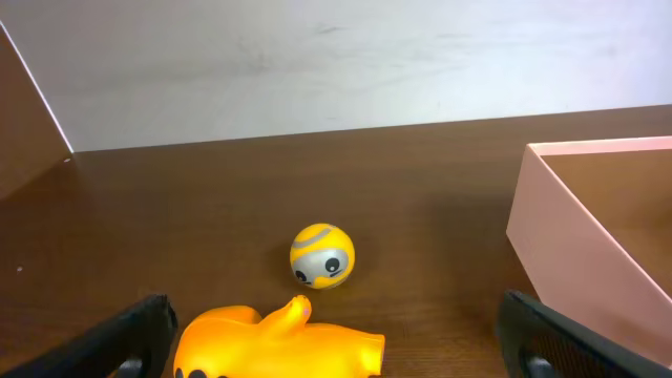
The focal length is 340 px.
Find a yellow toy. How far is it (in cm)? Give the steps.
Location: (234, 347)
Edge pixels: (182, 337), (383, 337)
Span in pixels = 383 - 182 = 201 px
Real span ≈ 13.2 cm
Depth = focal length · real span / span in pixels = 340 · 13.2 / 201 = 22.3 cm
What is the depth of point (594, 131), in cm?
52.3
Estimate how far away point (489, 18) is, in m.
0.521
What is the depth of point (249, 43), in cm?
55.1
